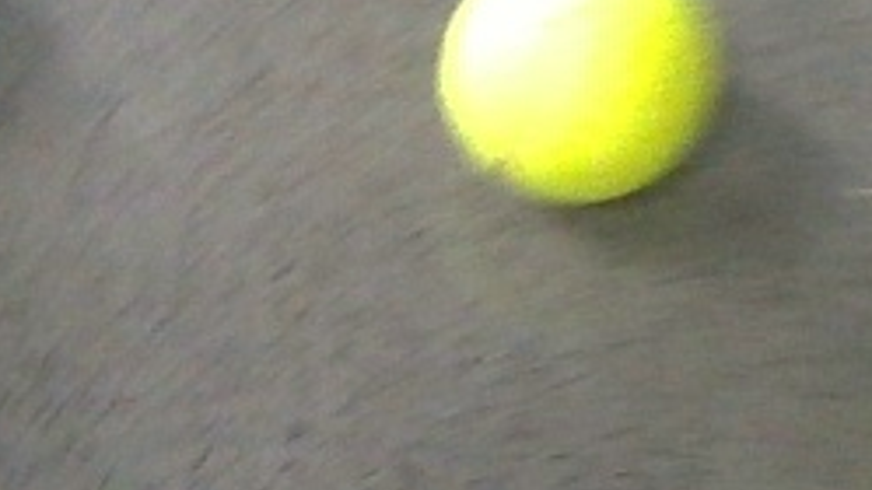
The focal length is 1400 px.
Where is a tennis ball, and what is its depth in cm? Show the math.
Pixel: (586, 43)
Opposite edges: (439, 68), (719, 68)
Apparent size = 719 - 439 = 280 px
True size ≈ 7.0 cm
Depth = focal length * true size / apparent size = 1400 * 7.0 / 280 = 35.0 cm
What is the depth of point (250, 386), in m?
0.34
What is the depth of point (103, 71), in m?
0.40
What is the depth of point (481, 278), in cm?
36.3
